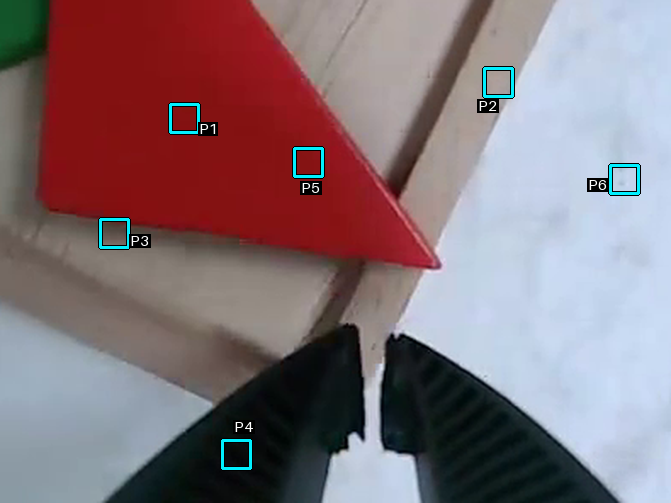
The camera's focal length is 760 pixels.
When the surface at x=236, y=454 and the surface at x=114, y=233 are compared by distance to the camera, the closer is the surface at x=236, y=454.
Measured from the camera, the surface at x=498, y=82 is 142 mm away.
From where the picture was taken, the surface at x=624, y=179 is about 142 mm away.
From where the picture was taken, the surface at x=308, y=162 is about 136 mm away.
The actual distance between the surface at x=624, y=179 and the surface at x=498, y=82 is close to 30 mm.
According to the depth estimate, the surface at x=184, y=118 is 137 mm from the camera.
